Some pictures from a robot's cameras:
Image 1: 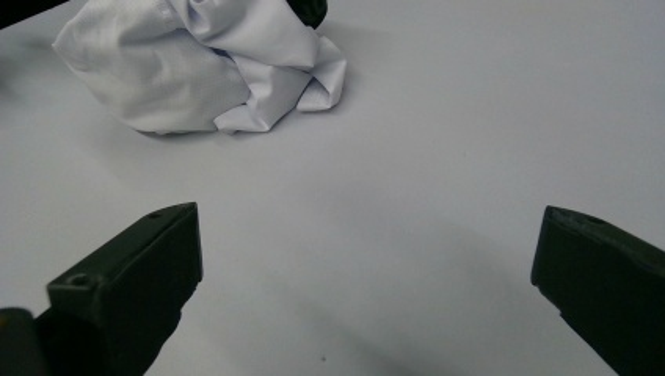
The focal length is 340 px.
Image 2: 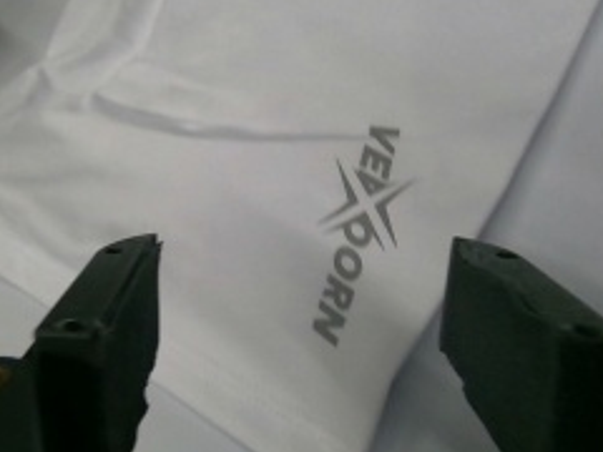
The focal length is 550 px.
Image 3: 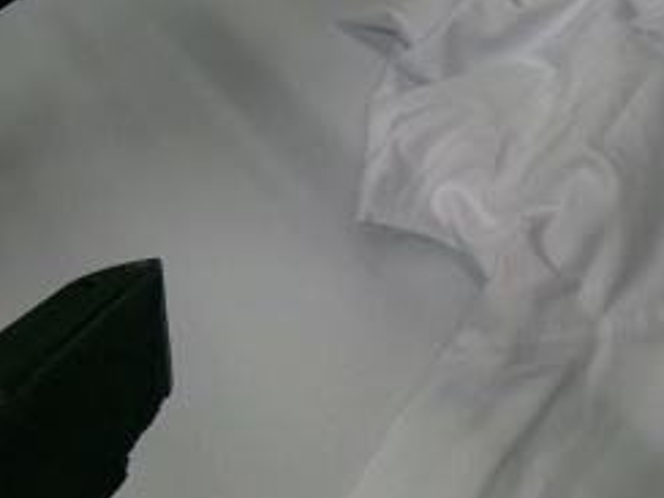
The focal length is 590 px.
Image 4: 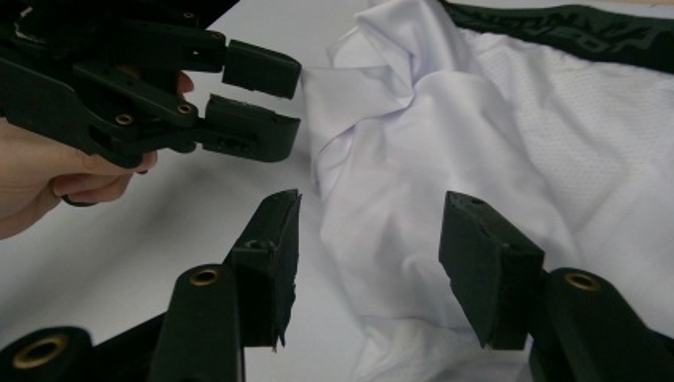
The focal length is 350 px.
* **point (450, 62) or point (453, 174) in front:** point (453, 174)
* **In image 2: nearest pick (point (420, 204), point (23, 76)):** point (420, 204)
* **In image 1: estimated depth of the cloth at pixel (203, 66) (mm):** 220
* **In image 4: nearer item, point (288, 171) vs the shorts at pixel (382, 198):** shorts at pixel (382, 198)
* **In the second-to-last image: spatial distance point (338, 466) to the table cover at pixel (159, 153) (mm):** 184
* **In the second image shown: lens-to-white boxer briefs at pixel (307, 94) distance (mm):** 185
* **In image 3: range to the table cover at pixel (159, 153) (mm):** 314
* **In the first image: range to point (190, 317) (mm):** 161
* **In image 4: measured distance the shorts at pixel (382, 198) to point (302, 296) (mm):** 62
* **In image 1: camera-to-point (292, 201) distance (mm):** 197
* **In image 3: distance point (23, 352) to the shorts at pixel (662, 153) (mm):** 230
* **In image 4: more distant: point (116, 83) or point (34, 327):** point (34, 327)
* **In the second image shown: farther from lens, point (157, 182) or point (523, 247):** point (157, 182)
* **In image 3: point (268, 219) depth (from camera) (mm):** 274
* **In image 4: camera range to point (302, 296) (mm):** 169
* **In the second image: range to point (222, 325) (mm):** 164
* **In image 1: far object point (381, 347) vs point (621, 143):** point (621, 143)
